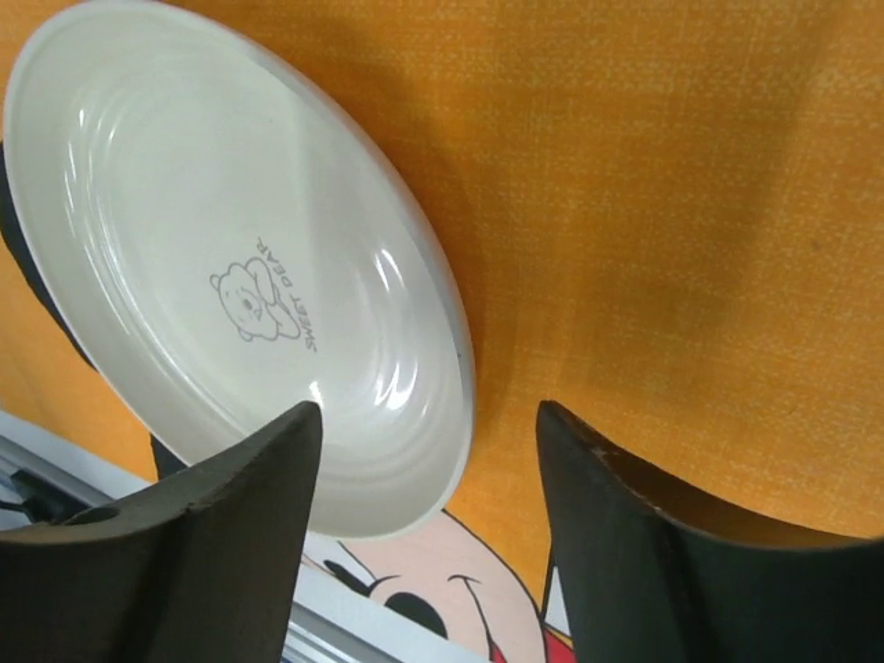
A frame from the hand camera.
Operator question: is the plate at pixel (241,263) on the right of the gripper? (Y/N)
N.
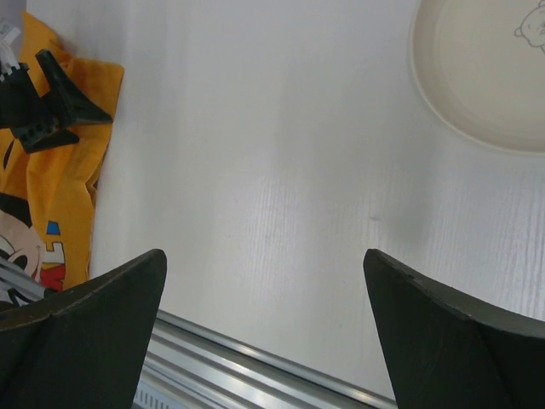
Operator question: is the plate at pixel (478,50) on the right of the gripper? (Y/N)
Y.
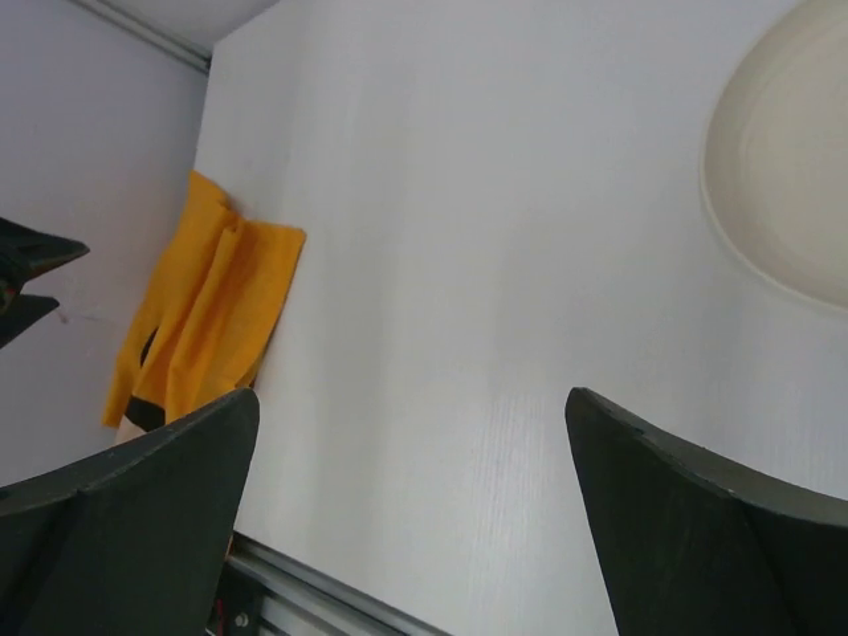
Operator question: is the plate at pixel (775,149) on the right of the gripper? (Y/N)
Y.
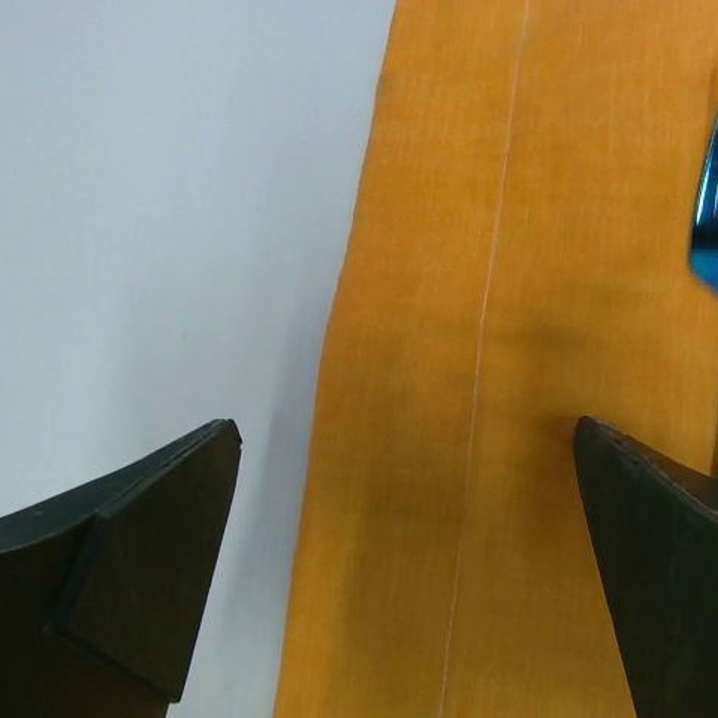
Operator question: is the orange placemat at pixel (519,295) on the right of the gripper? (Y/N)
Y.
